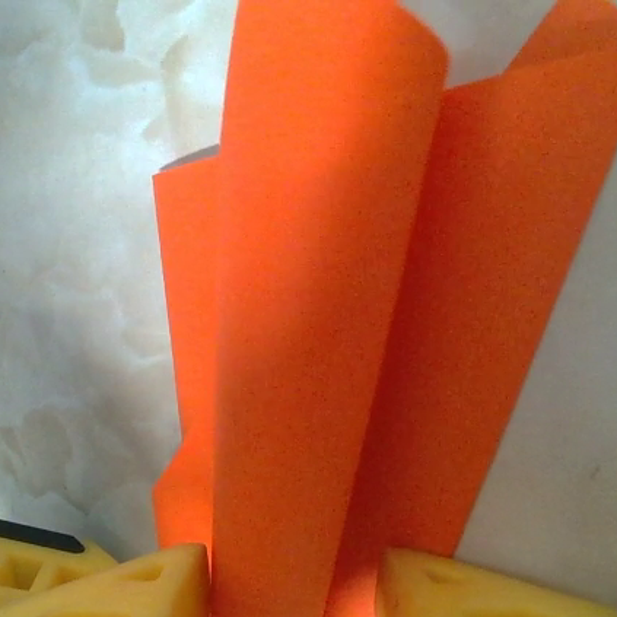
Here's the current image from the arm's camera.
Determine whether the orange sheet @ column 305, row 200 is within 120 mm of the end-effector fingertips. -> yep
